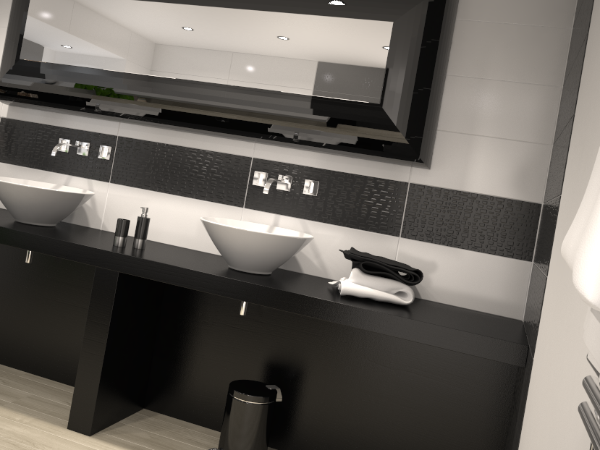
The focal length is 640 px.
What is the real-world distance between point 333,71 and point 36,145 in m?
1.97

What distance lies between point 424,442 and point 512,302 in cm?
76

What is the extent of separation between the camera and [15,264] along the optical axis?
145 inches

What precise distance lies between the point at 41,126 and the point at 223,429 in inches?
84.6

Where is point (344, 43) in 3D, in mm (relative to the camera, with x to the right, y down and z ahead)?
(216, -873, 3044)

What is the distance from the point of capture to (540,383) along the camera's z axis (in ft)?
6.11

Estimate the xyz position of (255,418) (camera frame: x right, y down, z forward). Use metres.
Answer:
(-0.20, 0.86, 2.91)

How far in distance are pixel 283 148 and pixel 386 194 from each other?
0.61m

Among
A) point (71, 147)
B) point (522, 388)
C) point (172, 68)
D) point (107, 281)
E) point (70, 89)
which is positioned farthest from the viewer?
point (71, 147)

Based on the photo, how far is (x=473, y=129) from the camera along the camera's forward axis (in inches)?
123

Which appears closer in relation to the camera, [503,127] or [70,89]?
[503,127]

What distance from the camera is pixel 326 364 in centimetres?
315

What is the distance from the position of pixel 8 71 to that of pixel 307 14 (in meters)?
1.81

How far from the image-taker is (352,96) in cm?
303

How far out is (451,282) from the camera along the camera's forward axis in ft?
10.4

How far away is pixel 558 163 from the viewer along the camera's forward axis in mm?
2486

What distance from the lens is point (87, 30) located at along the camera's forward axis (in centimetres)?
347

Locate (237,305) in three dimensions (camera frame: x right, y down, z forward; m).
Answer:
(-0.32, 0.41, 3.29)

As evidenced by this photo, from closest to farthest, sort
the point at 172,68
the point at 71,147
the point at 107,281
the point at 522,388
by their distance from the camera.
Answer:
the point at 522,388, the point at 107,281, the point at 172,68, the point at 71,147

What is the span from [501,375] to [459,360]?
0.19 meters

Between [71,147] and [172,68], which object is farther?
[71,147]

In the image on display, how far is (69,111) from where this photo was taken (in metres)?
3.70

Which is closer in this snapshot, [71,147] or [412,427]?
[412,427]
